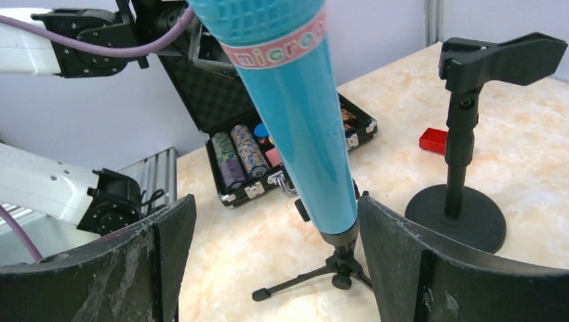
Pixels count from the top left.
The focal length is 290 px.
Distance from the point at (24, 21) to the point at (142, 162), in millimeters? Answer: 487
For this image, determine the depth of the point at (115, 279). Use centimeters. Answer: 7.7
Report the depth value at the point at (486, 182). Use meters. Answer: 0.391
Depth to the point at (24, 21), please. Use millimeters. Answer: 255
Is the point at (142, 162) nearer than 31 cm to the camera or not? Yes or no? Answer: No
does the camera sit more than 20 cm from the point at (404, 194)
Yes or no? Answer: Yes
